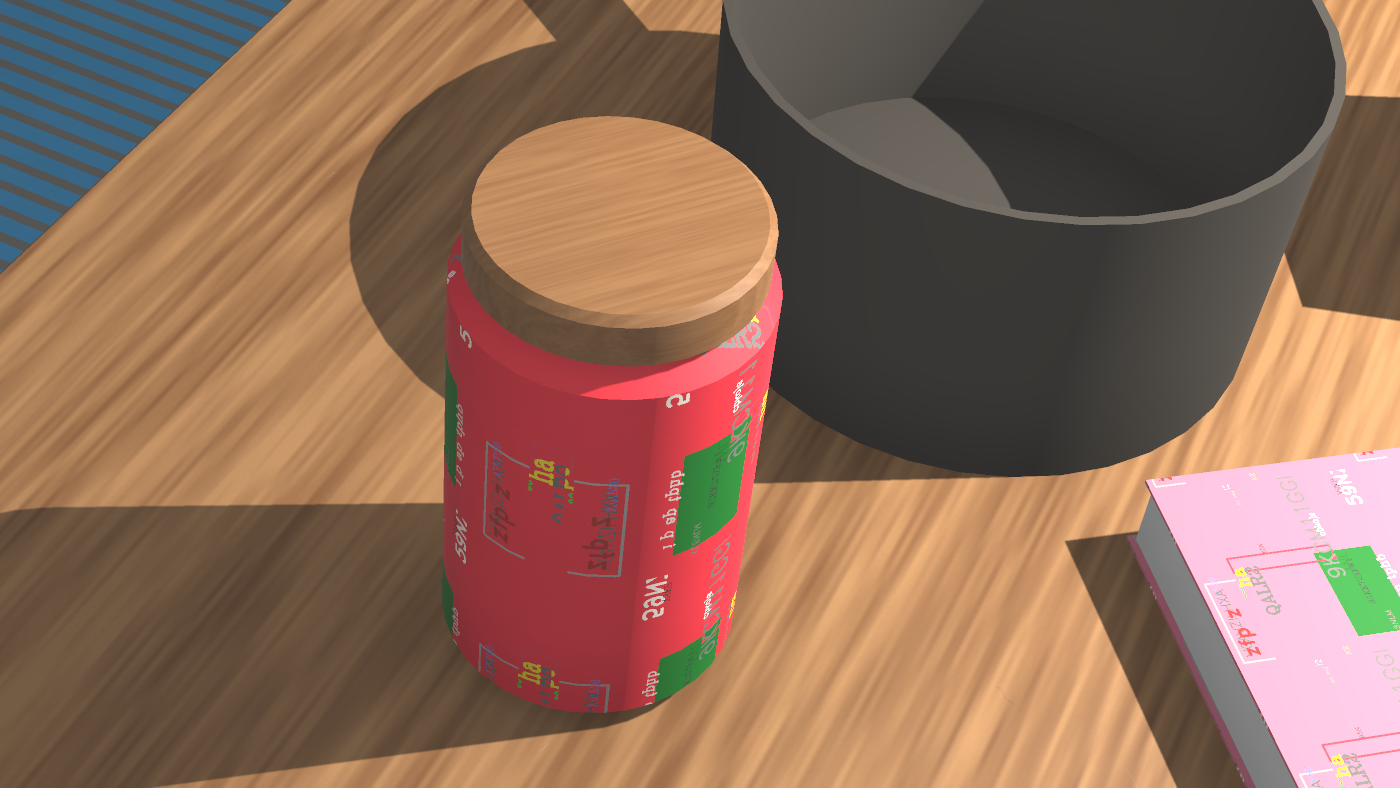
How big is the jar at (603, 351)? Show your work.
True size ≈ 14.6 cm
Edges: (548, 707), (640, 119)
Size in pixels = √((640 − 548)² + (707 − 119)²) = 595 px
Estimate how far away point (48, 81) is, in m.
1.858
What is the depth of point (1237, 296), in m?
0.620
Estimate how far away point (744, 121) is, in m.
0.614
